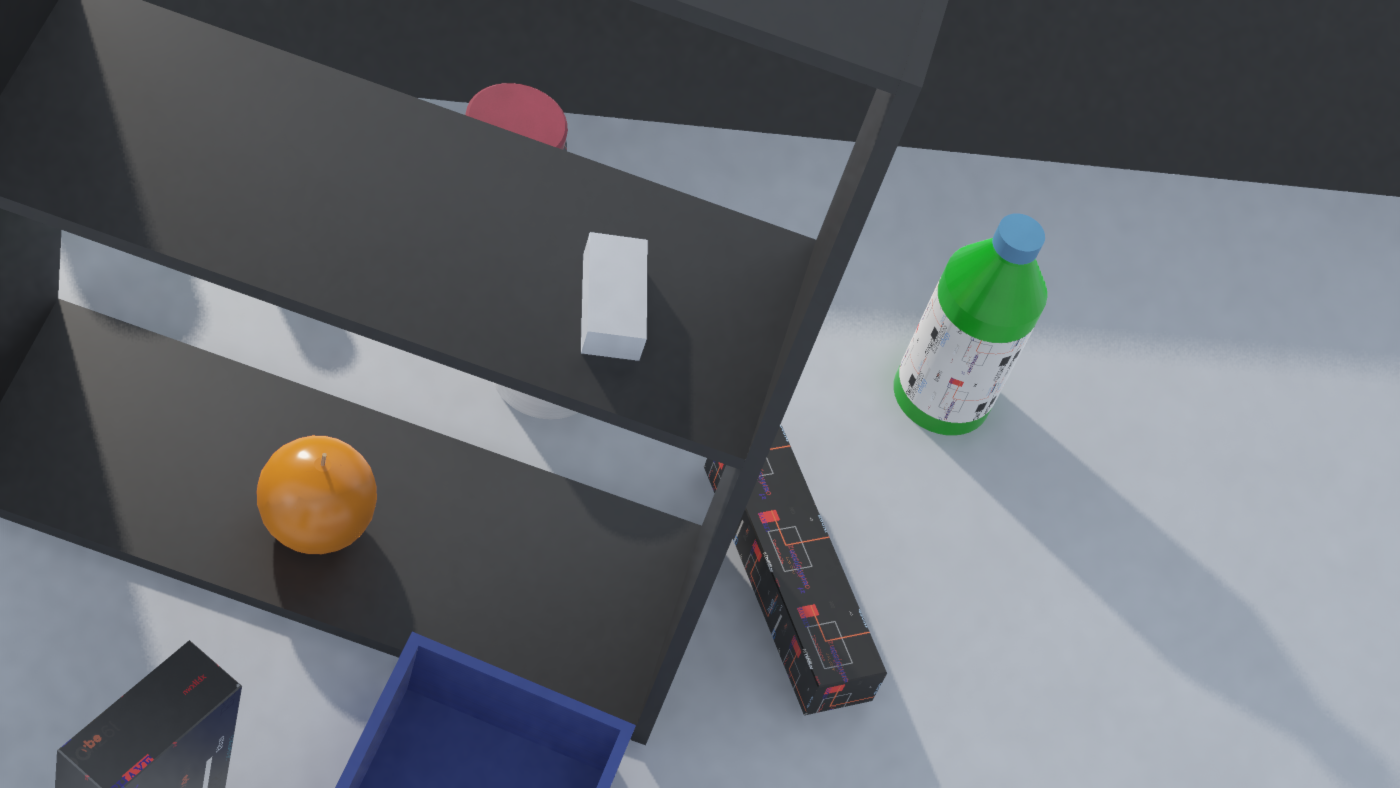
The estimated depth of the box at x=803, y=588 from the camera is 5.4 ft.
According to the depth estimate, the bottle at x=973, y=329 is 5.6 ft from the camera.
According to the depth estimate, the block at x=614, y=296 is 4.6 ft from the camera.
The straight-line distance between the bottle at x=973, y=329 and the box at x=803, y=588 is 0.7 ft.
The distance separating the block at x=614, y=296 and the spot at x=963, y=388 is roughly 1.4 ft.
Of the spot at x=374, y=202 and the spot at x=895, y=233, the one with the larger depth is the spot at x=895, y=233.
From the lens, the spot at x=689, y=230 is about 4.8 ft away.
